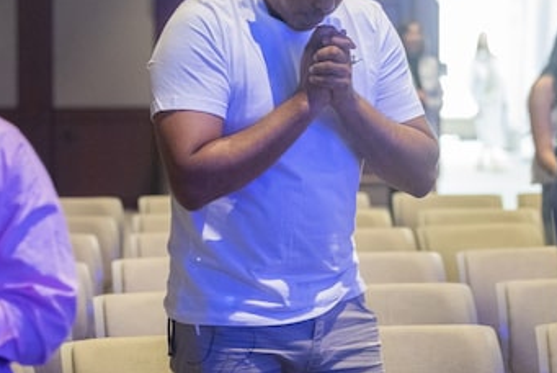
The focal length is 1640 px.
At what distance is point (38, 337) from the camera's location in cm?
254

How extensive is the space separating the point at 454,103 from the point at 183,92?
895 centimetres

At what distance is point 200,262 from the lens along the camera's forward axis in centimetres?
338

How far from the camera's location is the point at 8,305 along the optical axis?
2518 mm

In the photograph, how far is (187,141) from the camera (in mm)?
3263

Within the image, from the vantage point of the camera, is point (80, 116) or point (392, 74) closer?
point (392, 74)

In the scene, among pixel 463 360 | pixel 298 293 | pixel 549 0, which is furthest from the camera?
pixel 549 0

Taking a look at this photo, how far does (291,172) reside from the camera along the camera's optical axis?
3.36m

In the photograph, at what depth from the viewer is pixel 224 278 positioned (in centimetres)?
335

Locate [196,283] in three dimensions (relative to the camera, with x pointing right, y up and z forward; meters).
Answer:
(-0.17, -0.20, 3.37)

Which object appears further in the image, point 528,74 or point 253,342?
point 528,74

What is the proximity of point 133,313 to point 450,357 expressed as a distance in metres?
1.03

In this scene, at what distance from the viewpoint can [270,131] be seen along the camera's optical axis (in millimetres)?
3207

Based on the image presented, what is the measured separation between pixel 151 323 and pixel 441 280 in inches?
53.5

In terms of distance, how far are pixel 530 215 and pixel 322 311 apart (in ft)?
14.7

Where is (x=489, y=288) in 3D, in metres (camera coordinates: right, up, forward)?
(0.74, -0.36, 5.72)

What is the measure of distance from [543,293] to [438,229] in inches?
80.5

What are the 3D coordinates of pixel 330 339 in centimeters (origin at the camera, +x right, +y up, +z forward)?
(11, -32, 342)

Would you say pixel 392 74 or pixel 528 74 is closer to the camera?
pixel 392 74

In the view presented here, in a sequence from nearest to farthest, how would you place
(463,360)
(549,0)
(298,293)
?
(298,293) → (463,360) → (549,0)

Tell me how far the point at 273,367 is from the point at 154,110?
0.58 meters

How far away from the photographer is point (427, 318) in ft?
16.0

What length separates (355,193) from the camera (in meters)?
3.52
